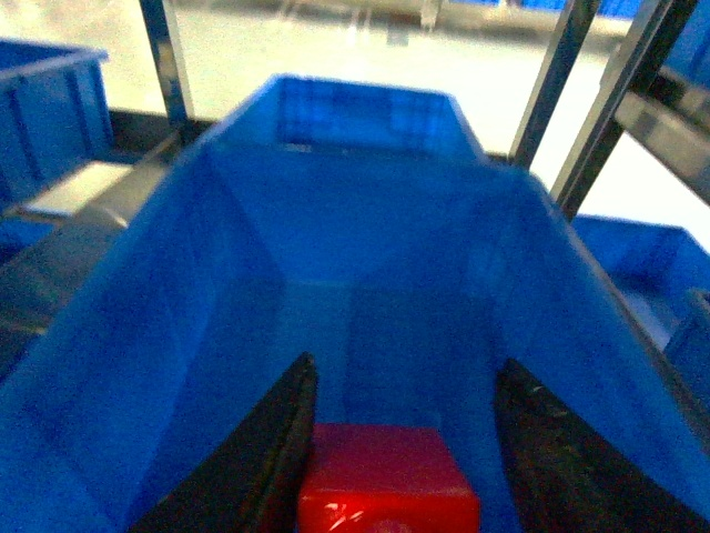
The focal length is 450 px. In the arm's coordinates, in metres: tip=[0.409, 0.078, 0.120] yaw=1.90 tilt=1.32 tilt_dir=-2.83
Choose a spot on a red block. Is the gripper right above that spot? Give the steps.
Red block: pixel (388, 483)
Spot straight below the gripper: below the picture
Gap right in the picture ≈ -0.005 m
Gap up in the picture ≈ -0.027 m (measured parallel to the ground, though from here the point appears above the landing spot)
Picture right, in the arm's axes = (cos(yaw), sin(yaw)) = (cos(1.90), sin(1.90)) = (-0.323, 0.946)
Picture up, in the arm's axes = (-sin(yaw), cos(yaw)) = (-0.946, -0.323)
Move = gap right * picture right + gap up * picture up = -0.005 * (-0.323, 0.946) + (-0.027) * (-0.946, -0.323) = (0.027, 0.004) m
Goal = tip + move = (0.409, 0.078) + (0.027, 0.004) = (0.436, 0.082) m
Length of the move = sqrt(0.027^2 + 0.004^2) = 0.027 m
Lined up (within 0.02 m)? 0.027 >= 0.02, so no
